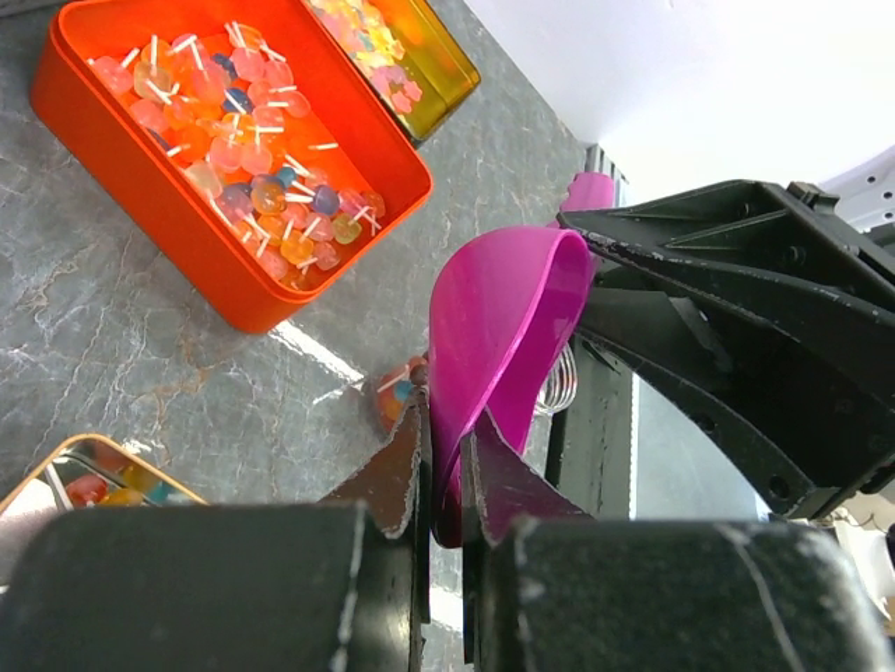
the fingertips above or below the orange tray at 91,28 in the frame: below
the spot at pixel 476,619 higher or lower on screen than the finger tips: lower
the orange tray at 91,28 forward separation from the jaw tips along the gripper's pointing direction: 9 in
